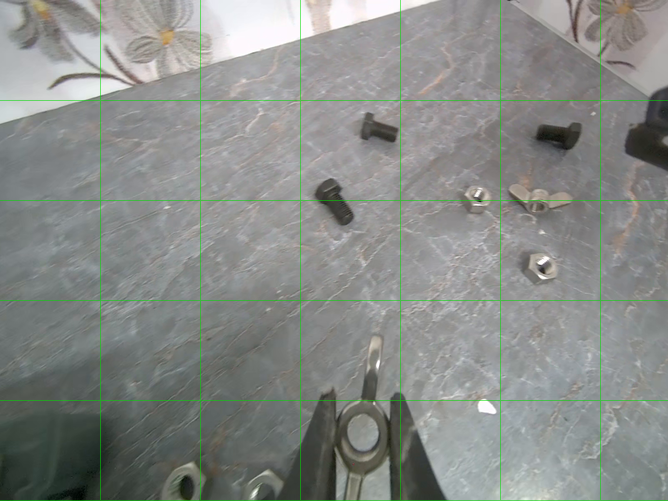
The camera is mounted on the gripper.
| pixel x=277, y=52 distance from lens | 399 millimetres |
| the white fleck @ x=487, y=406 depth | 195 millimetres |
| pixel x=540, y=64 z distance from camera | 366 millimetres |
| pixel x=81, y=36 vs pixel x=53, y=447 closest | pixel x=53, y=447 |
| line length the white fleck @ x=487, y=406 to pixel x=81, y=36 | 551 millimetres |
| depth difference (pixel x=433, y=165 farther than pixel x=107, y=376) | 70 millimetres |
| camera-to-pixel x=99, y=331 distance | 241 millimetres |
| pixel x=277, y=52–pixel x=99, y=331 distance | 370 millimetres |
